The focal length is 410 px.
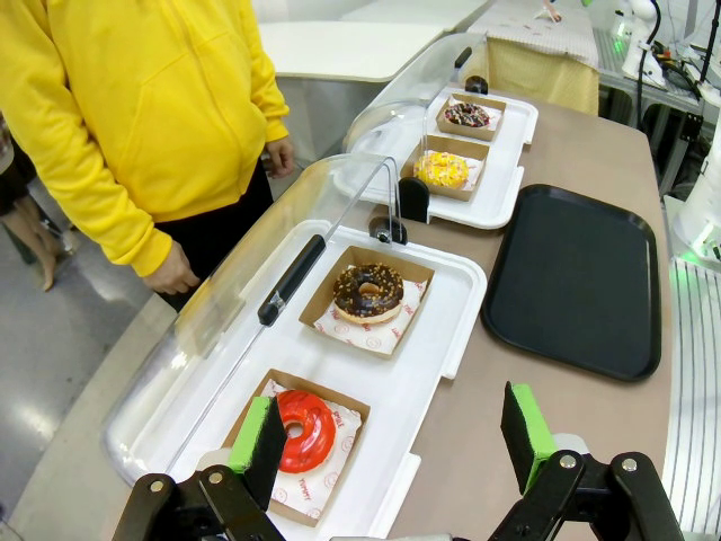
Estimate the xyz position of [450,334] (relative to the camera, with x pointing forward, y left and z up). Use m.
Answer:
(0.503, -0.103, -0.054)

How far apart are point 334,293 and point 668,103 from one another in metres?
1.303

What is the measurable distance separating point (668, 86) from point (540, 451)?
1536 millimetres

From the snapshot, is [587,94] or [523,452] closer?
[523,452]

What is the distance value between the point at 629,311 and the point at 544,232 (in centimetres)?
18.5

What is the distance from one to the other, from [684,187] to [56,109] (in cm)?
200.9

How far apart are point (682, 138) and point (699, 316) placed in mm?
1092

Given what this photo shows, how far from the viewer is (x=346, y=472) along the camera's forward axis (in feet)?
1.343

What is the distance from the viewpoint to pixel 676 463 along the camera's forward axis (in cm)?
47.3

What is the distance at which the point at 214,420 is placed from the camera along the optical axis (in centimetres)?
45.4

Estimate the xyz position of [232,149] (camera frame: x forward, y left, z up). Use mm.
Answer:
(569, 206, 216)

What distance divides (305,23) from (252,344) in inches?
51.59

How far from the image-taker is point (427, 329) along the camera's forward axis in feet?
1.677

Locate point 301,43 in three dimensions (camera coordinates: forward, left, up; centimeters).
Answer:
(110.3, 21.1, 77.8)

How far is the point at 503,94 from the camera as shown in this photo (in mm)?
944

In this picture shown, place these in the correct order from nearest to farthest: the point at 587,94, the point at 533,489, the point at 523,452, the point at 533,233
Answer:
the point at 533,489
the point at 523,452
the point at 533,233
the point at 587,94

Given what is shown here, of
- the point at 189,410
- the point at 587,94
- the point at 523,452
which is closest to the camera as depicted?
the point at 523,452

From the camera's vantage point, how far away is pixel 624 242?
1.903ft

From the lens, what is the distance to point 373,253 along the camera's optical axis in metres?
0.566

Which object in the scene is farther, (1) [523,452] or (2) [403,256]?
(2) [403,256]

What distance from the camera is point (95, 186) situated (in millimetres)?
443

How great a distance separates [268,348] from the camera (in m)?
0.515
